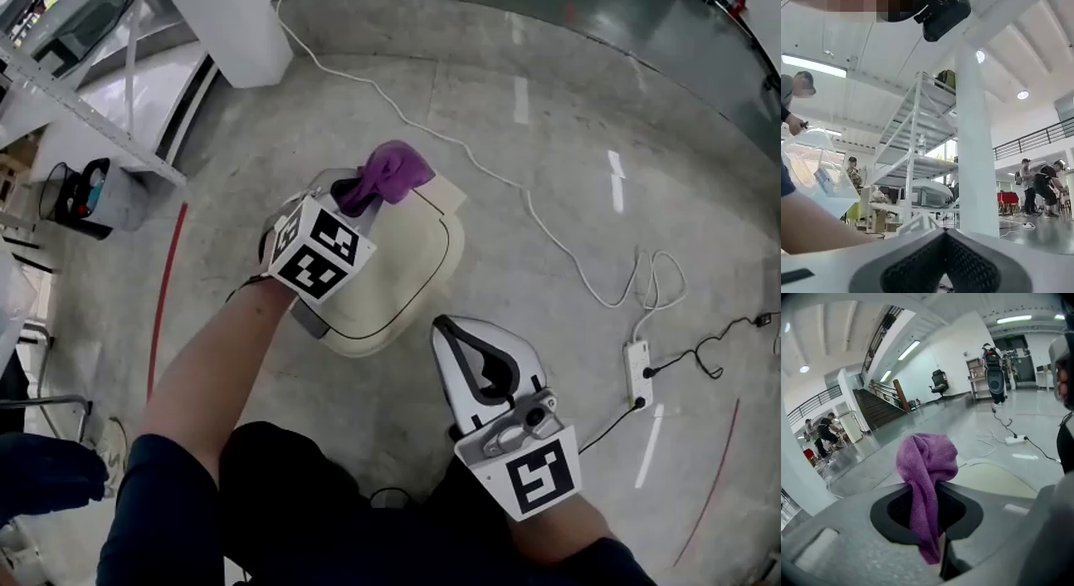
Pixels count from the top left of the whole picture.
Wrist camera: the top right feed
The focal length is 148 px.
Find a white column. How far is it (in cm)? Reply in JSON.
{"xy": [976, 155], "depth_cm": 122.1}
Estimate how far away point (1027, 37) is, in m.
4.23
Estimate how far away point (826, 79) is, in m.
2.36
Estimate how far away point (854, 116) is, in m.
3.67
